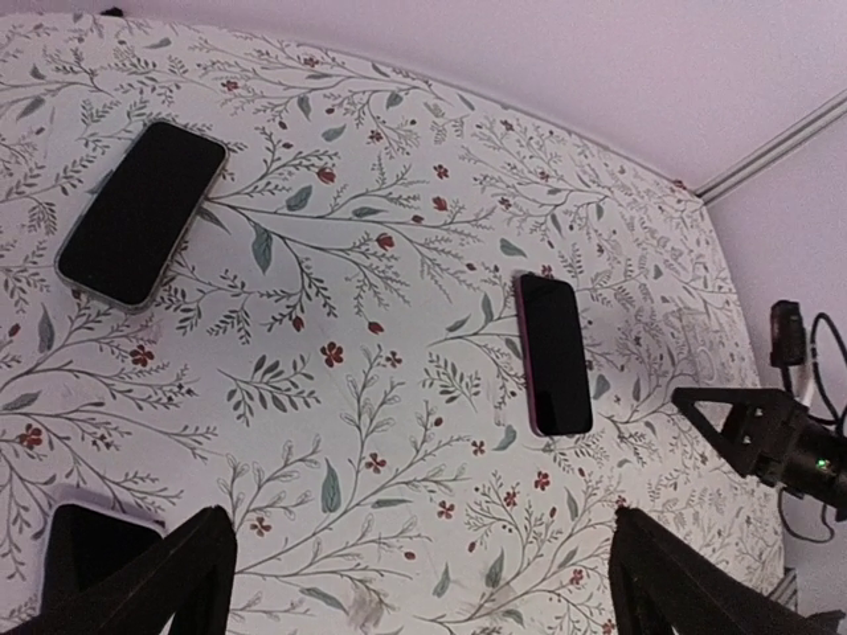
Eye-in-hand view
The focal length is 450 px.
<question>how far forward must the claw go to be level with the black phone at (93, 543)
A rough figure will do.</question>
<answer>Estimated 5 cm.</answer>
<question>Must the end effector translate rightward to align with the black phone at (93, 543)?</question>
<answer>No.</answer>
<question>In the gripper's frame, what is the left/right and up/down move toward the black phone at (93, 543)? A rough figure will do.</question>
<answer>Shift 18 cm left and 11 cm down.</answer>
